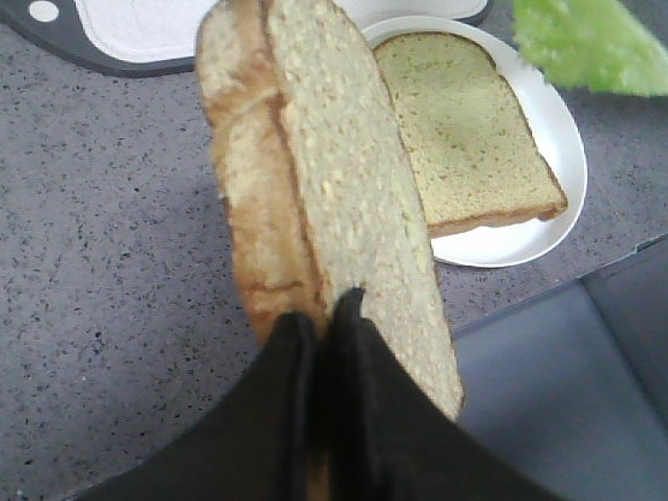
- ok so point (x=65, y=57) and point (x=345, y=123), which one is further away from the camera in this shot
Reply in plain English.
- Between point (x=65, y=57) and point (x=345, y=123), the one lying at greater depth is point (x=65, y=57).
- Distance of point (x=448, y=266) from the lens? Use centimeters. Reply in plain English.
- Seen from the camera, point (x=448, y=266) lies at a depth of 35.5 cm.
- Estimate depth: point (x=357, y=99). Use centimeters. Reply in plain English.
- Along the camera's viewing axis, point (x=357, y=99) is 15.2 cm out.
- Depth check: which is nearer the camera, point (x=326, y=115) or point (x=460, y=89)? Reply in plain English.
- Weighing point (x=326, y=115) against point (x=460, y=89) for camera distance, the nearer is point (x=326, y=115).
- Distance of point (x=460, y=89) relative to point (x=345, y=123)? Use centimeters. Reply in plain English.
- The vector from point (x=345, y=123) to point (x=460, y=89) has a length of 26.4 cm.
